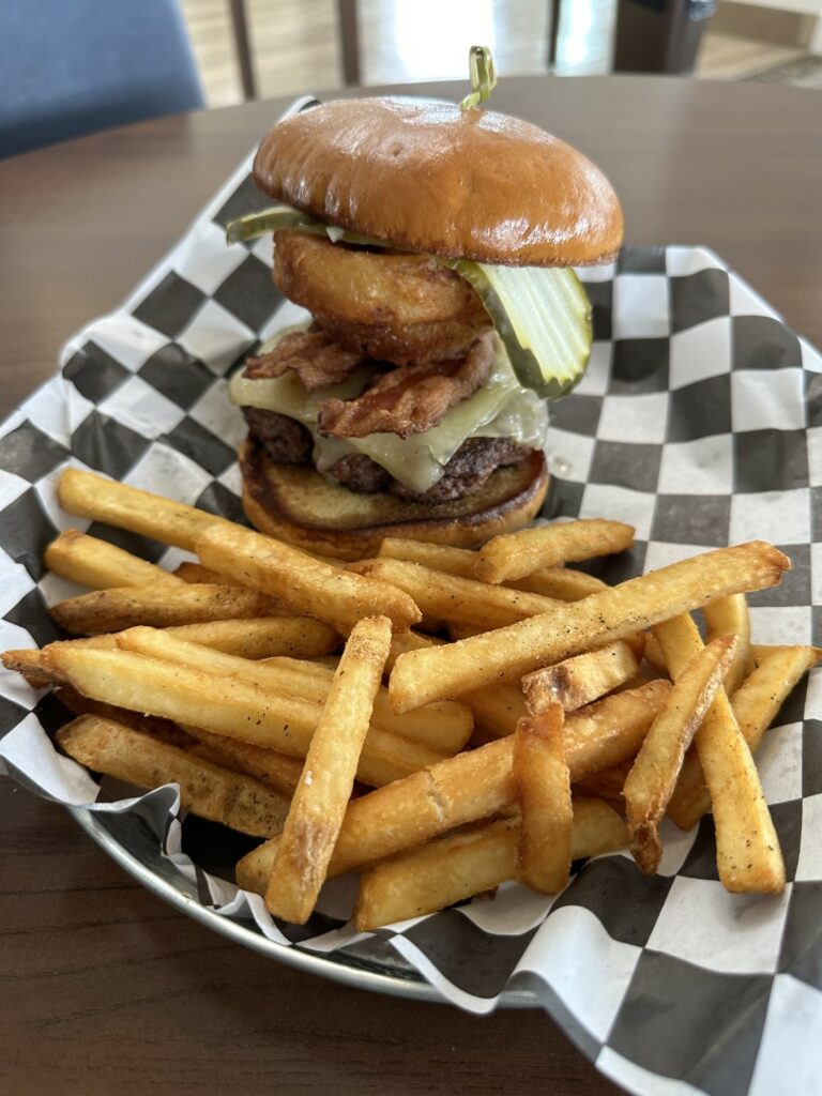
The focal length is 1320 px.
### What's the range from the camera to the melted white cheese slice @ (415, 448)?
40.3 centimeters

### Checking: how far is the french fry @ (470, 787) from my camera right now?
30.3 centimeters

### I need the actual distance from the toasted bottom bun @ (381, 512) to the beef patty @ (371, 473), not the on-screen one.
1.2 centimeters

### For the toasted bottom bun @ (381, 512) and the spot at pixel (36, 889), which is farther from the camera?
the toasted bottom bun @ (381, 512)

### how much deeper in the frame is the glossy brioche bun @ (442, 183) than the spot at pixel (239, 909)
6.8 centimeters

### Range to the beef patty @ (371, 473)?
41.1 centimeters

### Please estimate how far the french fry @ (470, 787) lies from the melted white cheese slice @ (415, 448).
13.2 centimeters

